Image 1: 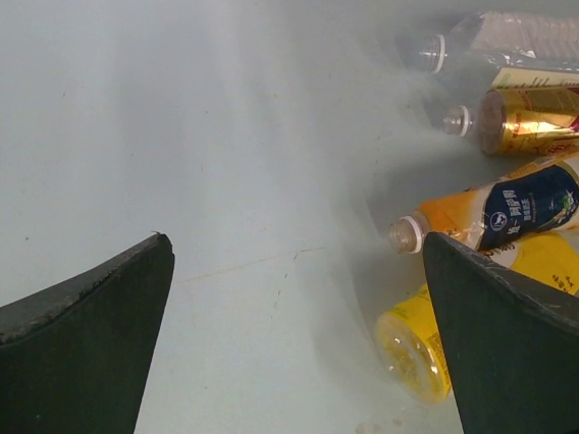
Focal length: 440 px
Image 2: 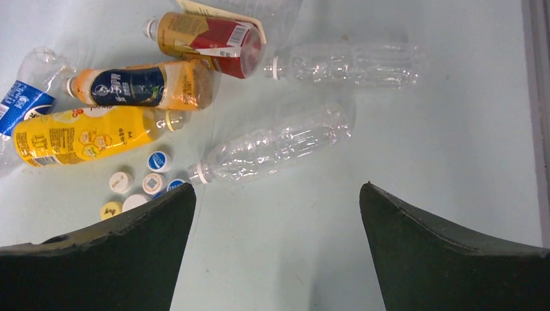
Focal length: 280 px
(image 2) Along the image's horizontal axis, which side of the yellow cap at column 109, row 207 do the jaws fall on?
right
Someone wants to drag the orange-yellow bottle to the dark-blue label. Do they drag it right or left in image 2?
left
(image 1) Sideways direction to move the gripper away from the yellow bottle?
left
